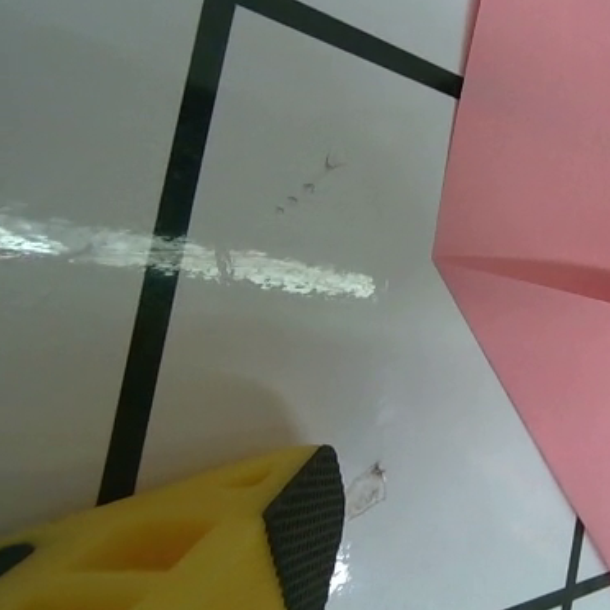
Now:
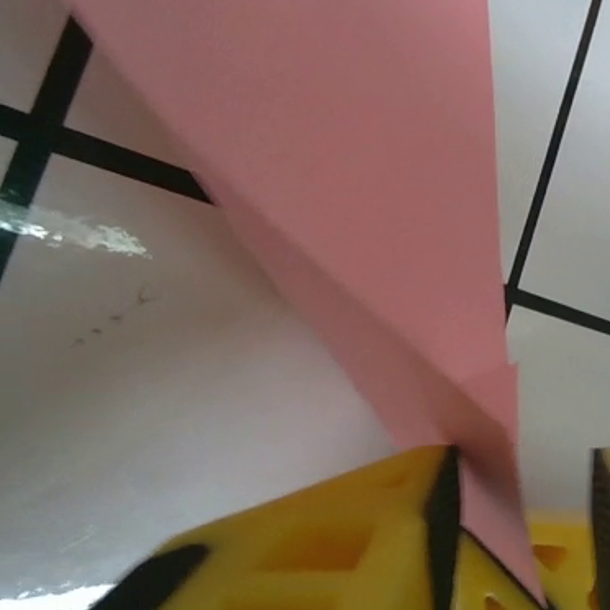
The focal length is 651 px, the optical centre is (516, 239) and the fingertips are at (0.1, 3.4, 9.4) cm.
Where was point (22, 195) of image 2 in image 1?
[213, 55]
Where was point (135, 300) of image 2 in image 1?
[323, 167]
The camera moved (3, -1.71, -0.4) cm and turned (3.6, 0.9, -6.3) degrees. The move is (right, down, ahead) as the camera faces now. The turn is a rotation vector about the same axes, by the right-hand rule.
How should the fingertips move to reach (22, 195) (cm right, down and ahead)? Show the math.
In image 1: (213, 55)
Lens distortion: small
With the camera's turn undone = (213, 55) rotated by (-3.6, -0.9, 6.3) degrees = (225, 65)
Parallax in x = 225 - 22 = 203 px
Pixels from centre = 225 - 516 = -291 px
Depth = (focal length · move right - pixels from centre · move ahead) / parallax = (651 · 3 - (-291) · (-0.4)) / 203 = (1953 - 116.4) / 203 = 1836.6 / 203 = 9.0 cm
Right of the camera = (x - centre x) · depth / focal length = (22 - 516) · 9.0 / 651 = -6.8 cm
Down from the camera = (y - centre y) · depth / focal length = (195 - 239) · 9.0 / 651 = -0.6 cm
From the fingertips = (right, down, depth) - fingertips = (-6.8, -0.6, 9.0) - (0.1, 3.4, 9.4) = (-6.9, -4.0, -0.4) cm
Would the fingertips close on that exact spot? no
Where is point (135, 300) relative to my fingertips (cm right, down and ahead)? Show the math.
In image 1: (323, 167)
Lens distortion: small
With the camera's turn undone = (323, 167) rotated by (-3.6, -0.9, 6.3) degrees = (320, 187)
Parallax in x = 320 - 135 = 185 px
Pixels from centre = 320 - 516 = -196 px
Depth = (focal length · move right - pixels from centre · move ahead) / parallax = (651 · 3 - (-196) · (-0.4)) / 185 = (1953 - 78.4) / 185 = 1874.6 / 185 = 10.1 cm
Right of the camera = (x - centre x) · depth / focal length = (135 - 516) · 10.1 / 651 = -5.9 cm
Down from the camera = (y - centre y) · depth / focal length = (300 - 239) · 10.1 / 651 = 0.9 cm
From the fingertips = (right, down, depth) - fingertips = (-5.9, 0.9, 10.1) - (0.1, 3.4, 9.4) = (-6.0, -2.5, 0.7) cm
Would the fingertips close on that exact spot? no
